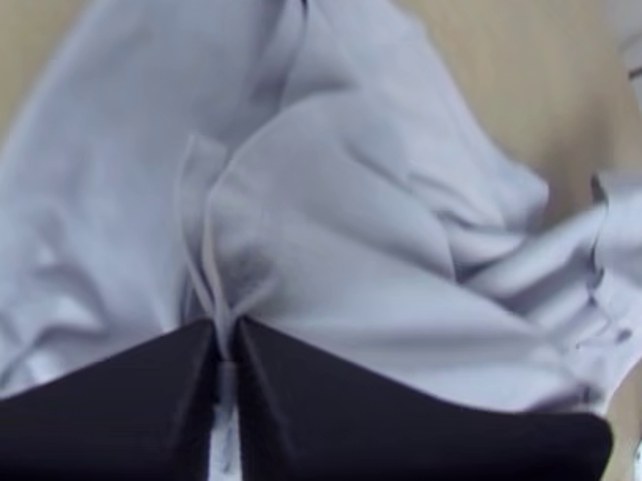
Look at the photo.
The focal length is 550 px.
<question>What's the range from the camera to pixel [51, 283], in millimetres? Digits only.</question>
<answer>153</answer>
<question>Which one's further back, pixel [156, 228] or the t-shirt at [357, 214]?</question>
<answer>t-shirt at [357, 214]</answer>
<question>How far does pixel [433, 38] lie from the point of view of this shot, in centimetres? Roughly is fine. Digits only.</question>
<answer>34</answer>
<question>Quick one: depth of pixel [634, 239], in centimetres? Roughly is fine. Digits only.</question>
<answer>32</answer>
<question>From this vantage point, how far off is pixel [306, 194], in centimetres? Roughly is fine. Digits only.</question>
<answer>22</answer>
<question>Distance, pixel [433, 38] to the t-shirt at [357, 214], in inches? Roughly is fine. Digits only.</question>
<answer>7</answer>
